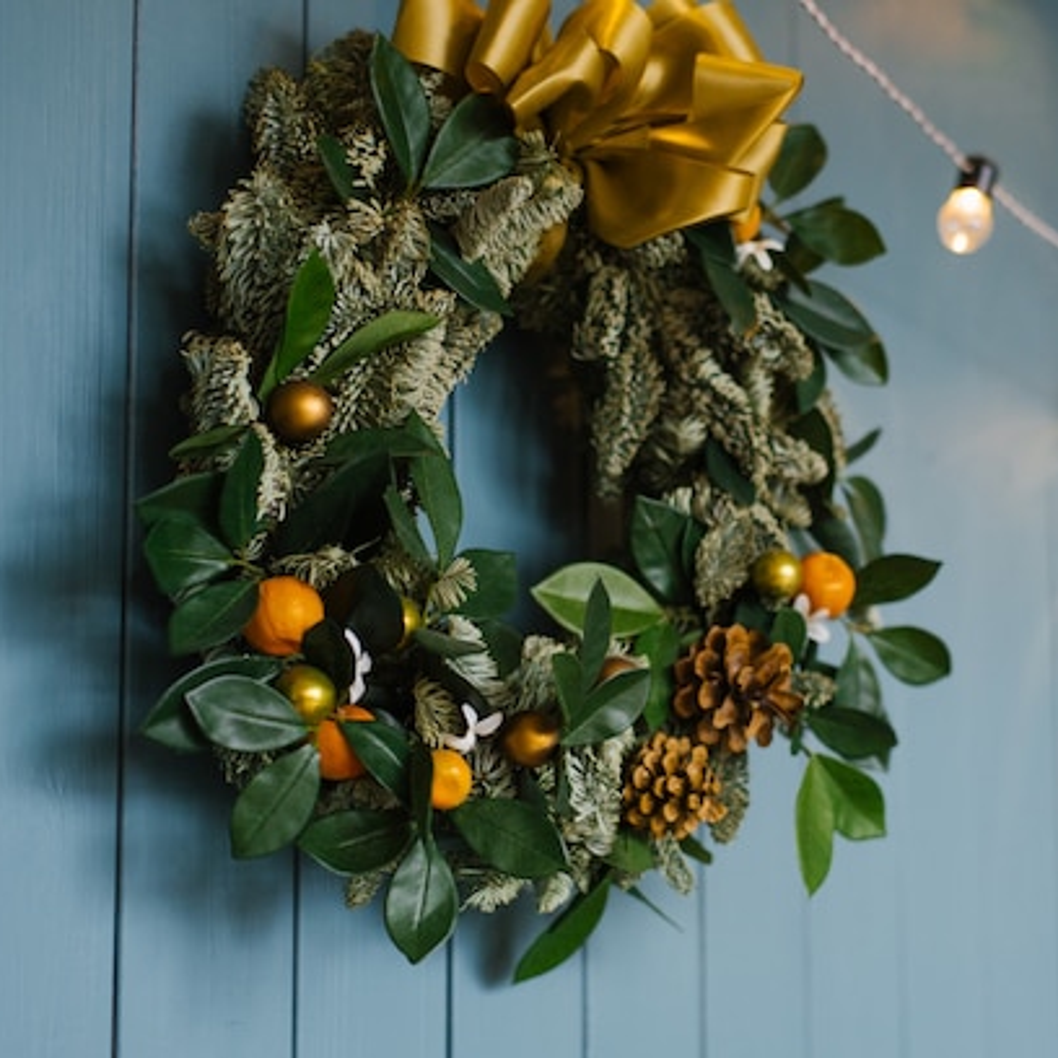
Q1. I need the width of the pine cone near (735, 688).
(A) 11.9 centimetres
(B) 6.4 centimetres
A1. (B) 6.4 centimetres

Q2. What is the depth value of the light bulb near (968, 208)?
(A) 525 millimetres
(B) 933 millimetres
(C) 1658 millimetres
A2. (C) 1658 millimetres

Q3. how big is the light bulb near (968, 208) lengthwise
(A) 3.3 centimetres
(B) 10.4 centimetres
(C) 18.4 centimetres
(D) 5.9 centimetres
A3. (D) 5.9 centimetres

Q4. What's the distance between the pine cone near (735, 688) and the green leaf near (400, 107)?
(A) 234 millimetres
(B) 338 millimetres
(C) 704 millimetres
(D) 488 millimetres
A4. (B) 338 millimetres

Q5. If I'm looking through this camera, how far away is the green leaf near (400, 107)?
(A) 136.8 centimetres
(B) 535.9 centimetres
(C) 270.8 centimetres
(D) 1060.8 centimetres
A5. (A) 136.8 centimetres

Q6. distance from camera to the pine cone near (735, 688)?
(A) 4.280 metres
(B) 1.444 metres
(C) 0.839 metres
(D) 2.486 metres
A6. (B) 1.444 metres

